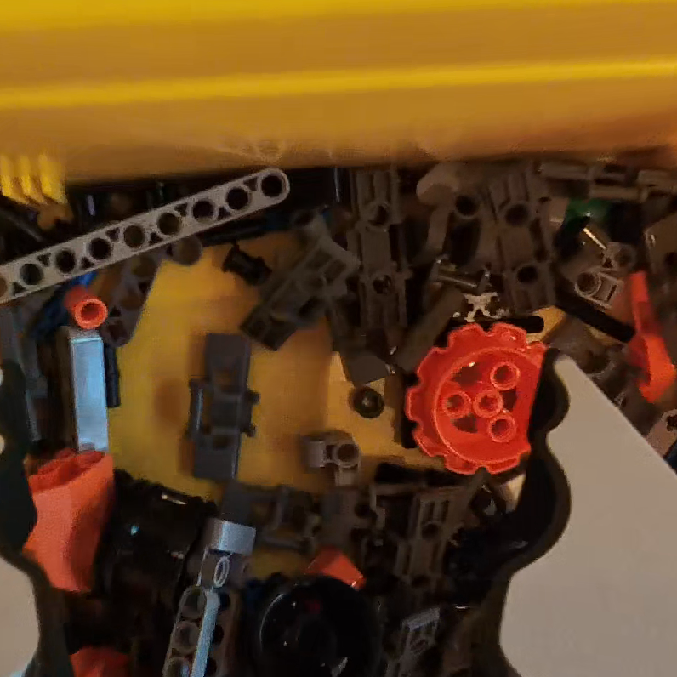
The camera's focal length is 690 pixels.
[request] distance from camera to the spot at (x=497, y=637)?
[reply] Maybe 72 millimetres.
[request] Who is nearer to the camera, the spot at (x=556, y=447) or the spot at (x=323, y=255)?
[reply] the spot at (x=556, y=447)
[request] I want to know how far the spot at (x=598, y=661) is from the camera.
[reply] The spot at (x=598, y=661) sits about 70 millimetres away.
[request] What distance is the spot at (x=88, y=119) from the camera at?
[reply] Approximately 102 millimetres.
